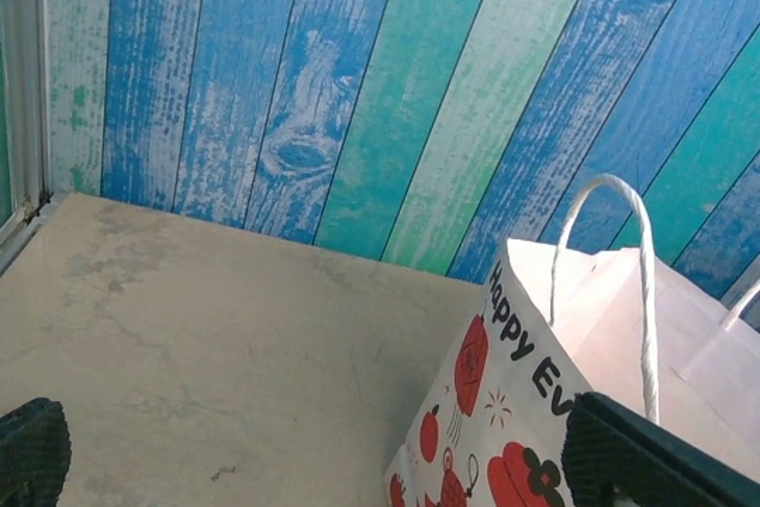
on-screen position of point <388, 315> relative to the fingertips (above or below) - above
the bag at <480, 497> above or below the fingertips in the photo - below
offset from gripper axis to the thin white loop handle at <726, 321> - right by 23.5 cm, down by 11.2 cm
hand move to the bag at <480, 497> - right by 9.2 cm, down by 19.3 cm, forward by 13.3 cm
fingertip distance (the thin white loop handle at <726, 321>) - 31.9 cm
